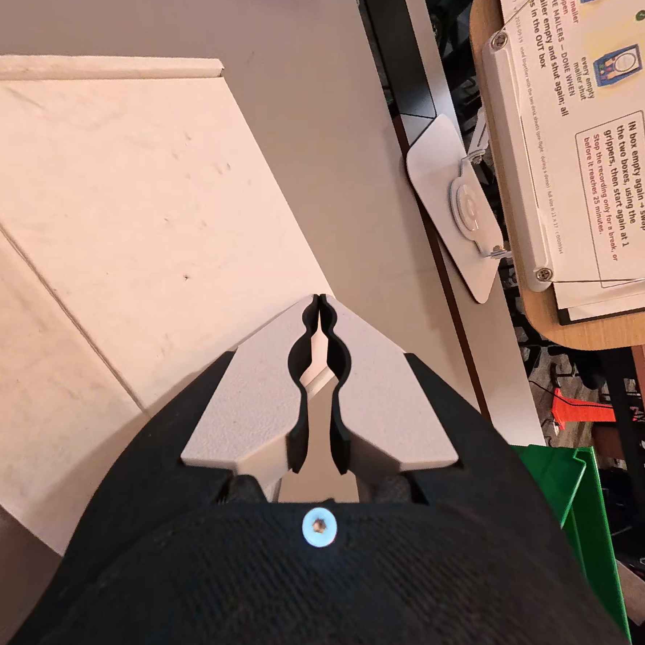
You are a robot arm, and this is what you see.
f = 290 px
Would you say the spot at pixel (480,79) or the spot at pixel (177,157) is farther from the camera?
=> It would be the spot at pixel (480,79).
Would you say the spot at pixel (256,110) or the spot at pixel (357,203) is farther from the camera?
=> It would be the spot at pixel (357,203).
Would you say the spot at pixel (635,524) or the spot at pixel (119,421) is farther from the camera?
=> It would be the spot at pixel (635,524).
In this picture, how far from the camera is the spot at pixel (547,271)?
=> 25.0 centimetres or so.
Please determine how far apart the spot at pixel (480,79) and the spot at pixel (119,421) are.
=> I'd say 36.0 centimetres.
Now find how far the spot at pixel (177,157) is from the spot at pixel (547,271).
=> I'd say 28.2 centimetres.
